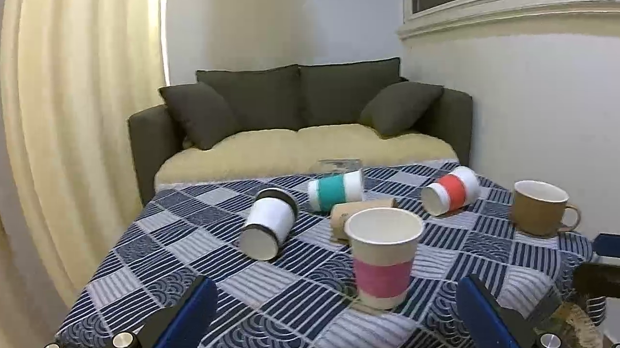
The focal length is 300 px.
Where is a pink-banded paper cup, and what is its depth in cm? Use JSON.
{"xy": [383, 256], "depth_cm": 26.3}
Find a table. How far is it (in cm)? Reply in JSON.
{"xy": [260, 331], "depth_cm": 26.8}
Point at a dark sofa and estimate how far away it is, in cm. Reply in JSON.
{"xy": [298, 123], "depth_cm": 148.9}
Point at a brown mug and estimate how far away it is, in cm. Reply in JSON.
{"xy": [538, 207], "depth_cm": 38.4}
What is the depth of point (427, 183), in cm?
65.1
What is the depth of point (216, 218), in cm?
50.8
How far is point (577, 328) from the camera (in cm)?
36.2
